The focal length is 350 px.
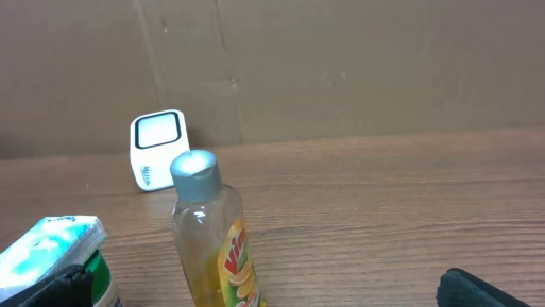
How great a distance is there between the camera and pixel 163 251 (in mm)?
400

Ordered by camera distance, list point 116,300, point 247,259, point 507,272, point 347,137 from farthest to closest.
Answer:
point 347,137 → point 507,272 → point 116,300 → point 247,259

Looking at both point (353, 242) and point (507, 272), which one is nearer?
point (507, 272)

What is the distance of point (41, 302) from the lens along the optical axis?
0.074 metres

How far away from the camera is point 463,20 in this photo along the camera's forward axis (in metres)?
0.509

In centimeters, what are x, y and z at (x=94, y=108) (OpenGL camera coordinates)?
(-35.5, 8.9, -68.7)

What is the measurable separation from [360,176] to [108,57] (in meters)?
0.495

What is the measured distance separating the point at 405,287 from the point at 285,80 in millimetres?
391

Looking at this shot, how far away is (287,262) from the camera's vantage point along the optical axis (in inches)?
13.89

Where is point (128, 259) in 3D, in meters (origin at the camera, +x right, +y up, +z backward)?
(-0.166, -0.123, -0.395)

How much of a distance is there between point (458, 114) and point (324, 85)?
0.744 feet

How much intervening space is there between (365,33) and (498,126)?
27.2 centimetres

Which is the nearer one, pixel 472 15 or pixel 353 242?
pixel 353 242

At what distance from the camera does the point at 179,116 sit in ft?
1.902

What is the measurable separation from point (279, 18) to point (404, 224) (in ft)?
1.201

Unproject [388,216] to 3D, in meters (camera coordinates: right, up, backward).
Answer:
(0.135, -0.073, -0.398)

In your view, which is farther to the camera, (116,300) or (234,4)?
(234,4)

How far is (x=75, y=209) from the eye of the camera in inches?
20.29

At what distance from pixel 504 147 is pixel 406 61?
0.194m

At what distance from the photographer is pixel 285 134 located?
63.7cm

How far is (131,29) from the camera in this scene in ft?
1.968

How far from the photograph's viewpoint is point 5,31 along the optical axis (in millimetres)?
649

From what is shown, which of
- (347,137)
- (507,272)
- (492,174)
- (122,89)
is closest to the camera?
(507,272)
